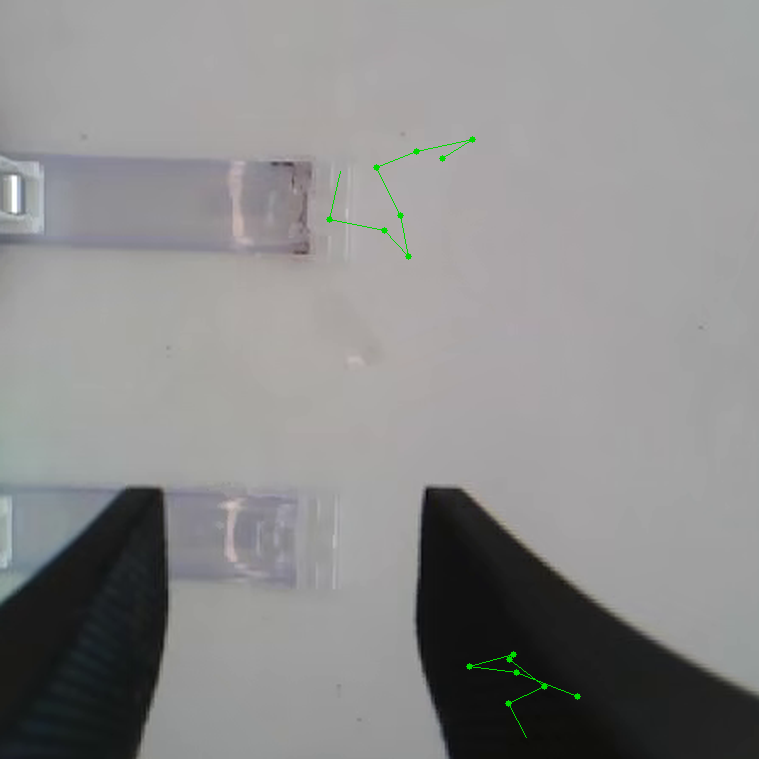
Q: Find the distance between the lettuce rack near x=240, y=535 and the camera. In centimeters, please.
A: 32.1
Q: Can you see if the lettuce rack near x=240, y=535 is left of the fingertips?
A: yes
